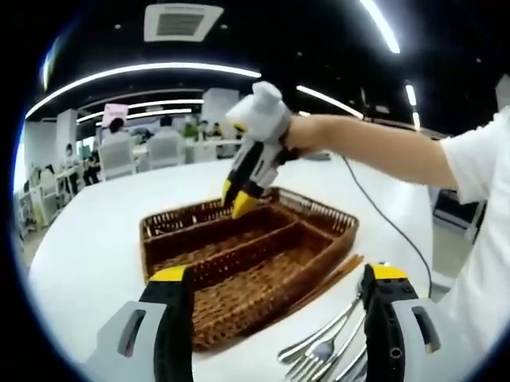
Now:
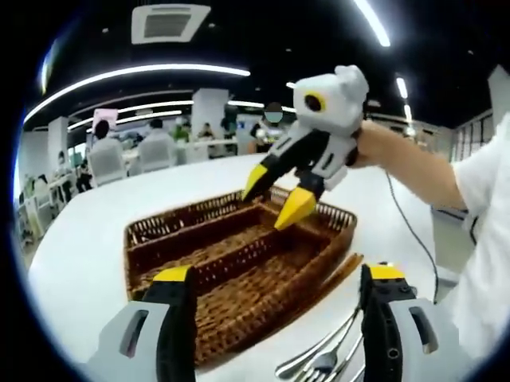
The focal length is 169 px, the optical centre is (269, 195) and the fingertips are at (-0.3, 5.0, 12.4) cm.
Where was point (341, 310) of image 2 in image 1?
[341, 302]
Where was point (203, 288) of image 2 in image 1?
[216, 278]
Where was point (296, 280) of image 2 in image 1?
[300, 275]
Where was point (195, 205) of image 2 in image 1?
[208, 203]
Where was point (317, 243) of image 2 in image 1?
[321, 242]
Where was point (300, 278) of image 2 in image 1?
[303, 273]
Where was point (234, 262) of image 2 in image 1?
[245, 256]
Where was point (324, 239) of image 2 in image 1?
[327, 239]
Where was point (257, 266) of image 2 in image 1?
[266, 260]
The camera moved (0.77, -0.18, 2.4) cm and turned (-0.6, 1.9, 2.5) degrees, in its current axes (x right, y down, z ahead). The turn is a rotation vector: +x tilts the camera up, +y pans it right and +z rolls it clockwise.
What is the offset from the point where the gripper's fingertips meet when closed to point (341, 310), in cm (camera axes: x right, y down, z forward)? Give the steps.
Same point in image 1: (341, 302)
Lens distortion: too large to triangulate
Estimated depth ≈ 15.4 cm
Right of the camera ≈ 8.7 cm
Down from the camera ≈ 13.9 cm
From the fingertips = (right, down, depth) - fingertips = (8.7, 13.9, 15.4) - (-0.3, 5.0, 12.4) = (9.0, 8.9, 3.0) cm
Between the fingers? no
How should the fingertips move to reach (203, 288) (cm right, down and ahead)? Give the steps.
Same point in image 1: (216, 278)
Lens distortion: too large to triangulate
Estimated depth ≈ 17.3 cm
Right of the camera ≈ -8.1 cm
Down from the camera ≈ 11.5 cm
From the fingertips = (right, down, depth) - fingertips = (-8.1, 11.5, 17.3) - (-0.3, 5.0, 12.4) = (-7.8, 6.5, 4.9) cm
Between the fingers? no
